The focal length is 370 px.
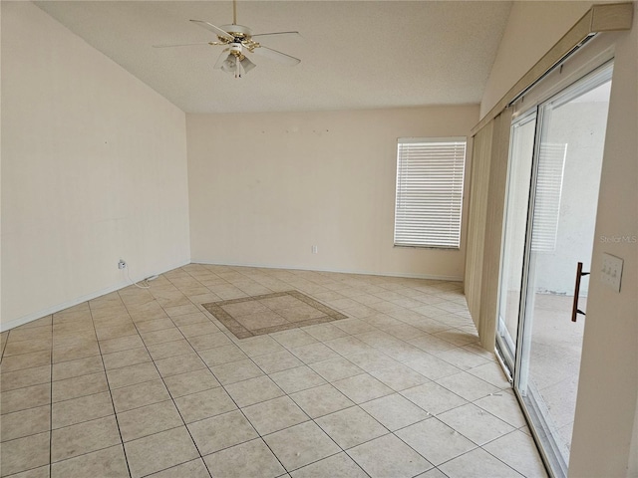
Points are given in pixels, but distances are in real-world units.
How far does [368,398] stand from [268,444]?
75 centimetres

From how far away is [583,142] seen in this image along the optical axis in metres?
3.09

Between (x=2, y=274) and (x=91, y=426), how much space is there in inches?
84.3

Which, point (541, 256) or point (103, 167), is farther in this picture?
point (103, 167)

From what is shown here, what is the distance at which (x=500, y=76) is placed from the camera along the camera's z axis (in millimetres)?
3230

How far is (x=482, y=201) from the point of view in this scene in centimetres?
345

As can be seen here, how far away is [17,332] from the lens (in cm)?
340

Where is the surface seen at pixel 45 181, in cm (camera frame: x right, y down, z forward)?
(-279, -59, 373)

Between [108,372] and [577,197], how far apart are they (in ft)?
13.2

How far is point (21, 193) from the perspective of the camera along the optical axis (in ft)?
11.4

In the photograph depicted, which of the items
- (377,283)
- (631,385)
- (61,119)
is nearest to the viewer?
(631,385)

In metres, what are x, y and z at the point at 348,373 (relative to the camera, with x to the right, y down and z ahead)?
(0.22, 1.02, 2.77)

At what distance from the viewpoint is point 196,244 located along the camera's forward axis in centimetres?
666

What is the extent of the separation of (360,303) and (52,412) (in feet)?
10.3

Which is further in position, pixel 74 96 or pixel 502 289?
pixel 74 96

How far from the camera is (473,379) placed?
2.70 m

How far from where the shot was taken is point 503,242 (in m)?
3.05

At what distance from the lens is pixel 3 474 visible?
1750mm

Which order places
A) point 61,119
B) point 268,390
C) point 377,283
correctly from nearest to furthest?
point 268,390 < point 61,119 < point 377,283

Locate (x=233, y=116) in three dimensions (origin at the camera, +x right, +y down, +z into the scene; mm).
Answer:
(-1444, -2086, 6199)

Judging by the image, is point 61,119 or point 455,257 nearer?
point 61,119

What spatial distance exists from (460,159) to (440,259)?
1.50 m

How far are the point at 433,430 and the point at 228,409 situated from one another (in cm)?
124
